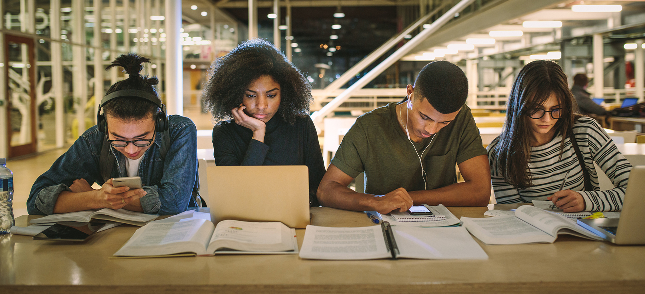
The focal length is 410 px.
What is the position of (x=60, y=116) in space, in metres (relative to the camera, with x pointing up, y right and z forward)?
(0.60, -5.13, 8.09)

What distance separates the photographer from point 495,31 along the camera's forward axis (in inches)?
322

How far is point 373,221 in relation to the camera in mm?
1334

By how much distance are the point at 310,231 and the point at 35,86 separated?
791 cm

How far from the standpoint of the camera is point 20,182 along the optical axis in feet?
16.0

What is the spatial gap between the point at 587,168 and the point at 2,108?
769 centimetres

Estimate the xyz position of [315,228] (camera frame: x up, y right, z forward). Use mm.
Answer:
(-245, -21, 1246)

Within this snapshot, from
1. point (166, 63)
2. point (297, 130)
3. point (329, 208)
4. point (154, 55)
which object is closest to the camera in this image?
point (329, 208)

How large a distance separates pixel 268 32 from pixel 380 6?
4408 mm

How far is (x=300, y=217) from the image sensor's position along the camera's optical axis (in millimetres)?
1273

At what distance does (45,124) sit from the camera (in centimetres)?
775

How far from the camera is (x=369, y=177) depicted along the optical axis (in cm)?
177

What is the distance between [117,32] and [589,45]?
10.3 meters

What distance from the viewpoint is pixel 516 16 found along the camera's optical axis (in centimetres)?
645

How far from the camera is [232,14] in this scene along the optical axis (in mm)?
16109

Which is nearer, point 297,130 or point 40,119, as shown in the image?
point 297,130

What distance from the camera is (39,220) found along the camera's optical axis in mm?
1340

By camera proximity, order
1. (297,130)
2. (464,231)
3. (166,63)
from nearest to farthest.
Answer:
(464,231) < (297,130) < (166,63)

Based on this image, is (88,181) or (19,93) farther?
(19,93)

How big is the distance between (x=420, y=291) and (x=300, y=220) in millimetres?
495

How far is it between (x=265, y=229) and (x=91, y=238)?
19.8 inches

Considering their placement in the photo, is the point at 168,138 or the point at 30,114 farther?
the point at 30,114

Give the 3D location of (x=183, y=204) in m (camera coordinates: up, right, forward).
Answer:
(-0.21, -0.51, 1.53)
